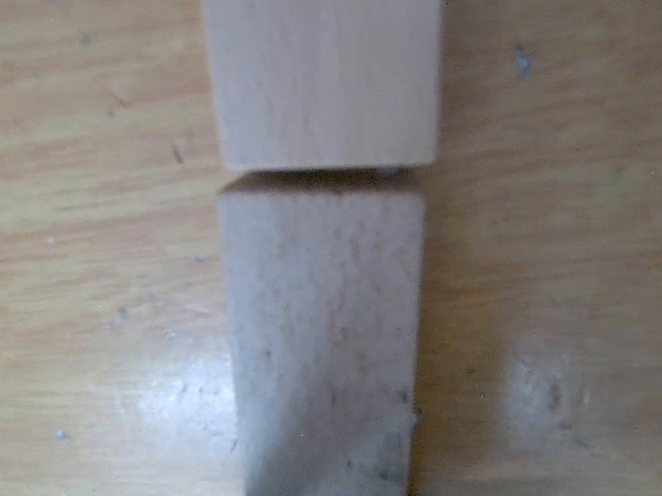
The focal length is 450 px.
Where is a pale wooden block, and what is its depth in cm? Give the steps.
Position in the image: (331, 391)
Edge pixels: (237, 406), (413, 414)
Size in pixels = √((413 − 237)² + (414 − 406)²) = 176 px
Real size ≈ 2.8 cm
Depth = focal length × real size ÷ size in pixels = 450 × 2.8 ÷ 176 = 7.2 cm
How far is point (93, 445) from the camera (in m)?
0.10
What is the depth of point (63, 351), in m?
0.09
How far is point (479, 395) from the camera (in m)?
0.08
